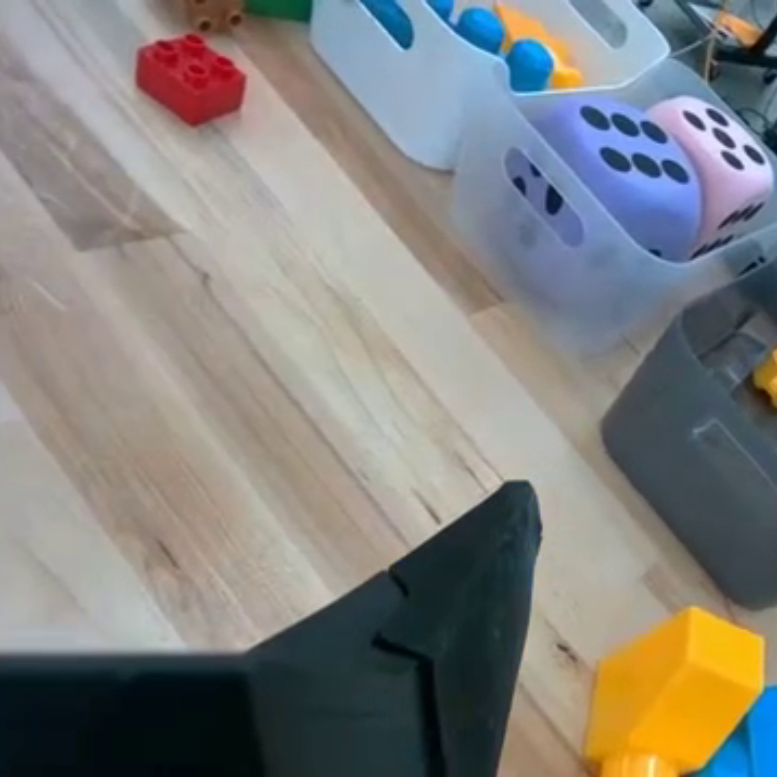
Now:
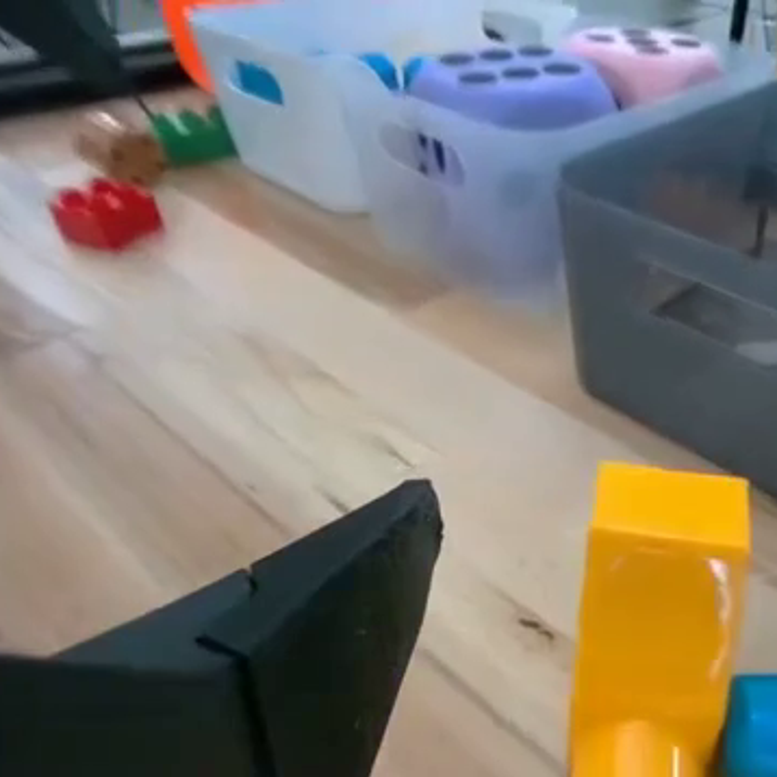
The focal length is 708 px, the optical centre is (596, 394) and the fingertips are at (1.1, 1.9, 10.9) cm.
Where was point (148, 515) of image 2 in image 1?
[279, 476]
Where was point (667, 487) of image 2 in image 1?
[726, 636]
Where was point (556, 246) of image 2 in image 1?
[621, 330]
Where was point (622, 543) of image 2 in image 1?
[698, 671]
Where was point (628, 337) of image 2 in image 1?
[660, 434]
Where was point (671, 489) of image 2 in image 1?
[728, 639]
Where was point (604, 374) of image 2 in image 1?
[629, 450]
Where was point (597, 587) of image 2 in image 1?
[673, 688]
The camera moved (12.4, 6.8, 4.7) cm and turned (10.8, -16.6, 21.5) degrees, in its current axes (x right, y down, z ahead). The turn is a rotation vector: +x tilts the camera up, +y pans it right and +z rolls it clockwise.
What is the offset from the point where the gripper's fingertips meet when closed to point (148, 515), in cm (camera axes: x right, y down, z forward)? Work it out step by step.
Match in image 1: (279, 476)
Lens distortion: small
Corrected for the turn = (279, 476) rotated by (-10.8, 16.6, -21.5) degrees = (563, 675)
Shift in x = 563 − 148 = 415 px
Pixels from centre = 563 − 596 = -33 px
Depth = (focal length × move right − pixels from centre × move ahead) / shift = (708 × 12.4 − (-33) × 4.7) / 415 = (8779.2 − (-155.1)) / 415 = 8934.3 / 415 = 21.5 cm
Right of the camera ≈ -13.8 cm
Down from the camera ≈ 3.7 cm
Offset = (right, down, depth) − fingertips = (-13.8, 3.7, 21.5) − (1.1, 1.9, 10.9) = (-14.9, 1.8, 10.6) cm
Between the fingers? no
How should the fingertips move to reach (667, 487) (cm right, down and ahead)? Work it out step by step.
Match in image 1: (726, 636)
Lens distortion: small
Corrected for the turn = (726, 636) rotated by (-10.8, 16.6, -21.5) degrees = (1106, 713)
Shift in x = 1106 − 667 = 439 px
Pixels from centre = 1106 − 596 = 510 px
Depth = (focal length × move right − pixels from centre × move ahead) / shift = (708 × 12.4 − 510 × 4.7) / 439 = (8779.2 − 2397) / 439 = 6382.2 / 439 = 14.5 cm
Right of the camera = (x − centre x) × depth / focal length = (667 − 596) × 14.5 / 708 = 1.5 cm
Down from the camera = (y − centre y) × depth / focal length = (487 − 394) × 14.5 / 708 = 1.9 cm
Offset = (right, down, depth) − fingertips = (1.5, 1.9, 14.5) − (1.1, 1.9, 10.9) = (0.4, 0.0, 3.6) cm
Between the fingers? no
